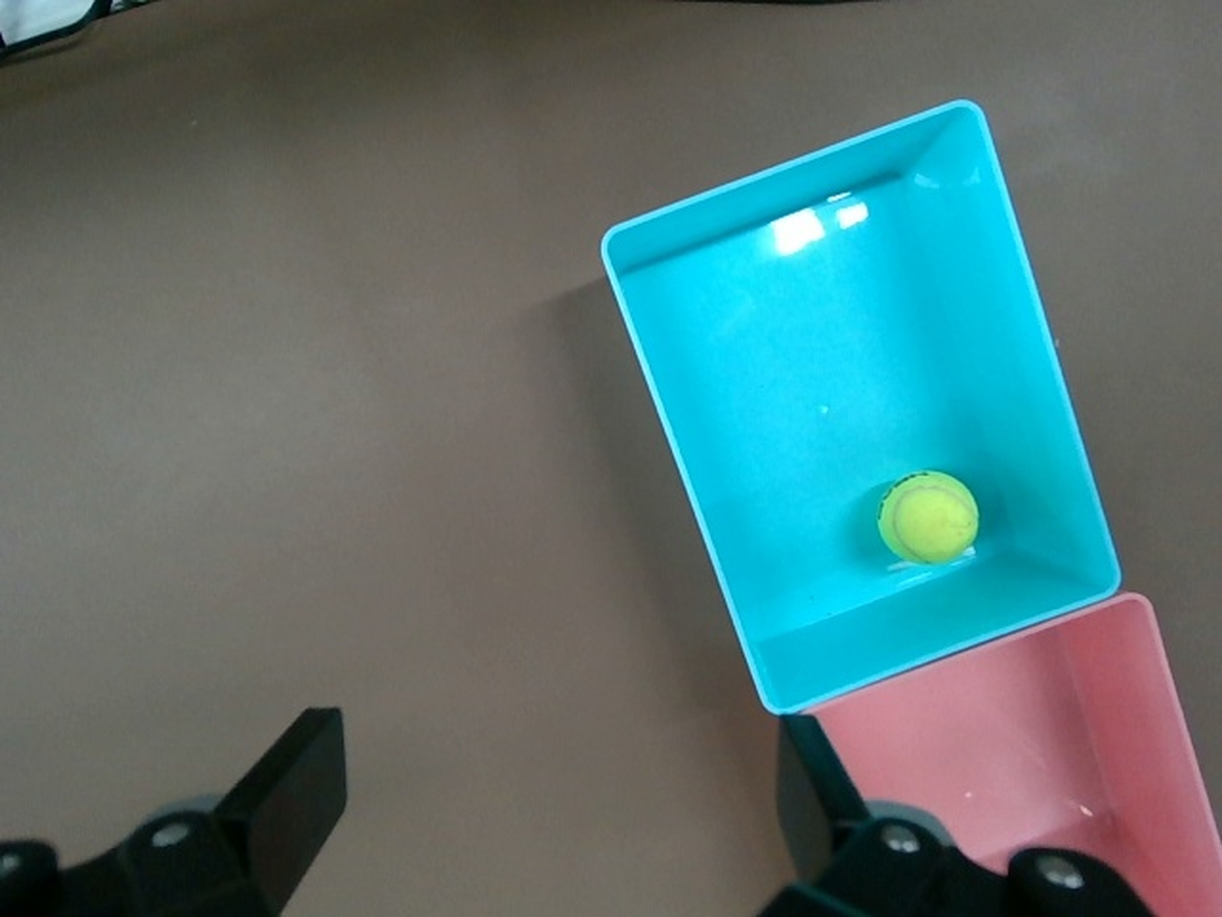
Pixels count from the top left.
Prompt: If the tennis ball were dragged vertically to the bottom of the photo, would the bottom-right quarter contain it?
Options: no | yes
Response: yes

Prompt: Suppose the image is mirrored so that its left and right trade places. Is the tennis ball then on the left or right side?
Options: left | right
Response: left

